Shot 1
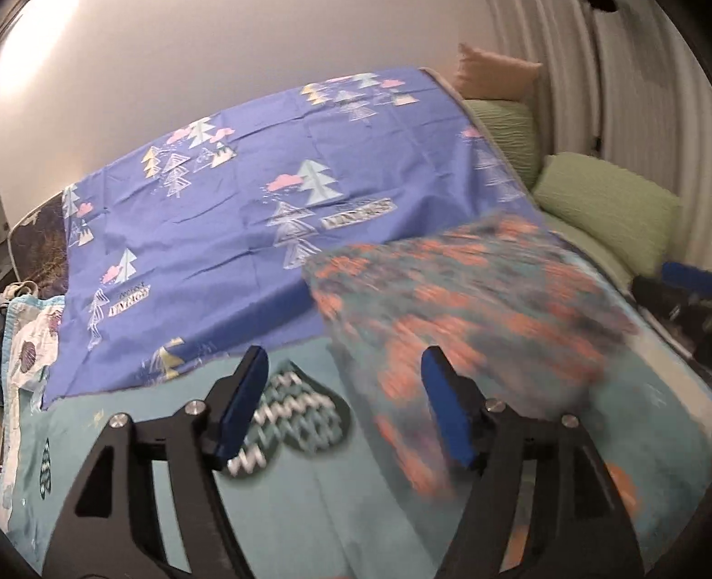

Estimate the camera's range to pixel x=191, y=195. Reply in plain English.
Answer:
It's about 620 mm away.
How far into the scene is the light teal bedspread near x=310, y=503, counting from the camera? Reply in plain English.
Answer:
About 163 mm.
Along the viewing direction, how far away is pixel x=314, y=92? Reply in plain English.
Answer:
The depth is 735 mm.
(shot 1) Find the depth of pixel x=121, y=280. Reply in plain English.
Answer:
About 536 mm from the camera.
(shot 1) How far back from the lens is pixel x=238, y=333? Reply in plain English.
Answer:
I'd say 415 mm.
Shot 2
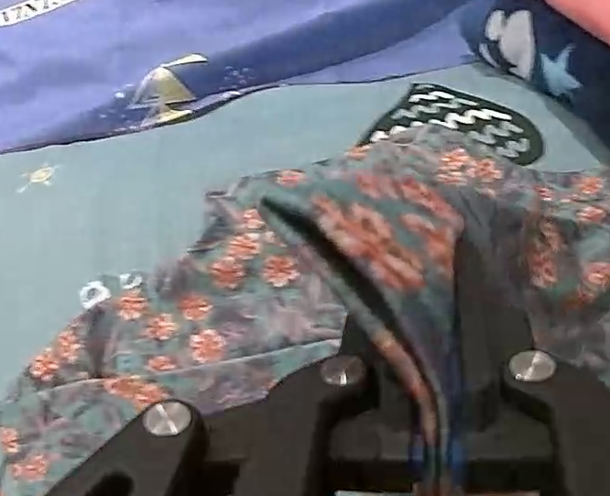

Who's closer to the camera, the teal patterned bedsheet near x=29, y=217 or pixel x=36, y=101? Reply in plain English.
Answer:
That's the teal patterned bedsheet near x=29, y=217.
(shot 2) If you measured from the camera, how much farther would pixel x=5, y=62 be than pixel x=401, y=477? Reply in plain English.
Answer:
Depth difference is 513 mm.
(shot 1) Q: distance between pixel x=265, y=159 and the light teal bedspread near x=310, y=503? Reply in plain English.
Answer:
Around 719 mm.
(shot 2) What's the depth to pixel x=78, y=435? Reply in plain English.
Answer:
I'd say 261 mm.
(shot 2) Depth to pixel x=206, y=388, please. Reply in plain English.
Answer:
Close to 277 mm.
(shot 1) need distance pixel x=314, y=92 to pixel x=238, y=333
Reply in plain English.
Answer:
About 776 mm.
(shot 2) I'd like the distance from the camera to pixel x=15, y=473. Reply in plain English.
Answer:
It's about 251 mm away.
